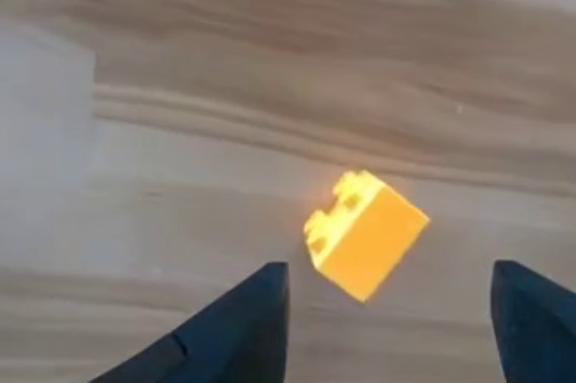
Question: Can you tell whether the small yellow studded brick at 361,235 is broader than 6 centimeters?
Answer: no

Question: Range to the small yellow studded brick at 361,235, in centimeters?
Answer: ~16.5 centimeters

